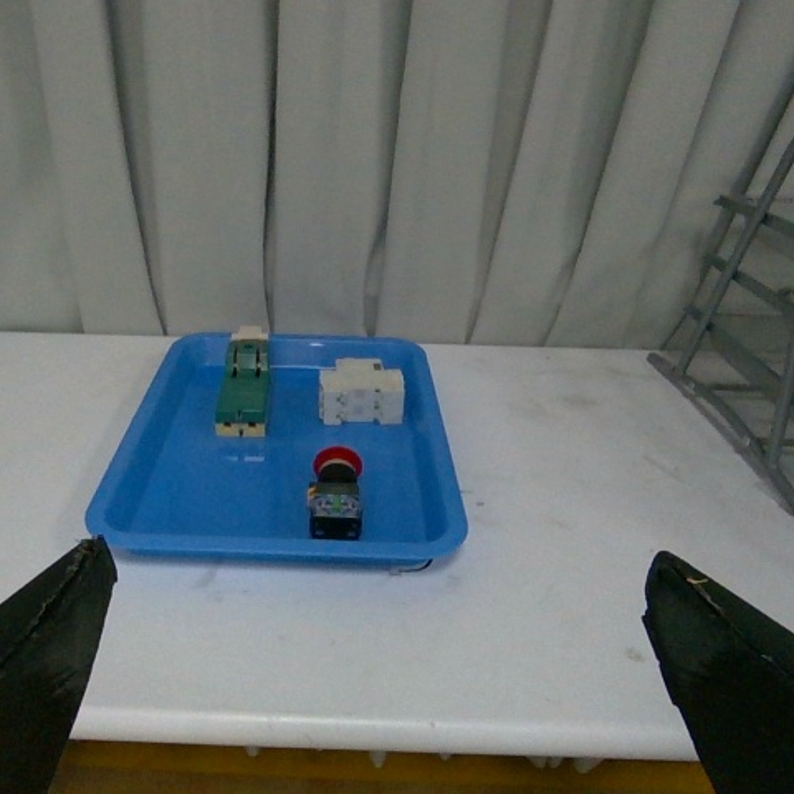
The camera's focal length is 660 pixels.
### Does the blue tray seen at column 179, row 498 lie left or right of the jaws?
left

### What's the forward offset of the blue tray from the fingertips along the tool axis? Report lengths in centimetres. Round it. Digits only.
34

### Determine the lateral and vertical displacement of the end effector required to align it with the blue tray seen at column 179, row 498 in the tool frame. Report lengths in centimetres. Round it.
left 11, down 25

